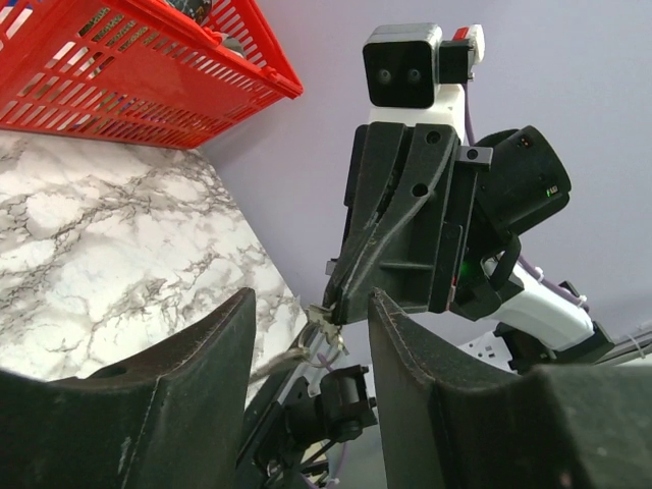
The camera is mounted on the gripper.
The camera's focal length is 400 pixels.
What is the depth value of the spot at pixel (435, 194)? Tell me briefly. The depth is 21.5cm.
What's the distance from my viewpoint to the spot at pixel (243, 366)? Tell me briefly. The depth is 12.8cm.
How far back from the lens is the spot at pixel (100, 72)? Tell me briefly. It's 41.1cm away.
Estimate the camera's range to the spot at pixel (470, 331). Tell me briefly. Maybe 81.4cm.
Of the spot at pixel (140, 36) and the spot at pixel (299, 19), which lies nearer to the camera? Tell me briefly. the spot at pixel (140, 36)
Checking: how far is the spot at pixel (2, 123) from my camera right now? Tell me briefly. About 42.1cm.
